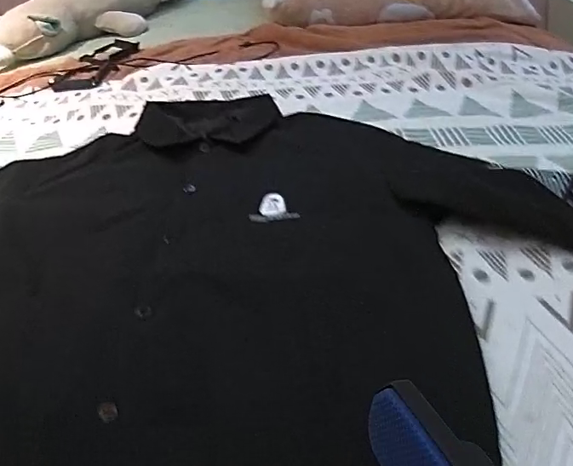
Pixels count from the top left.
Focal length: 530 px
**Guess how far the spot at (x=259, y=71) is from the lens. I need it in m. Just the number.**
0.893

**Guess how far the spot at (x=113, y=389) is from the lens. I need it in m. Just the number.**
0.359

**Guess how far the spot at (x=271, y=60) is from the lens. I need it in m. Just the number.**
0.920

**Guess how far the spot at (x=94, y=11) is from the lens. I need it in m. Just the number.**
1.238

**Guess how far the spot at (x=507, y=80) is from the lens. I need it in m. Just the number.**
0.803

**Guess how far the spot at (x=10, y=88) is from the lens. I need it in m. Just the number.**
1.011

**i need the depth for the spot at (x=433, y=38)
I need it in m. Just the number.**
0.965

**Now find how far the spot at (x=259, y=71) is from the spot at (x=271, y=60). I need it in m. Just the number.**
0.043

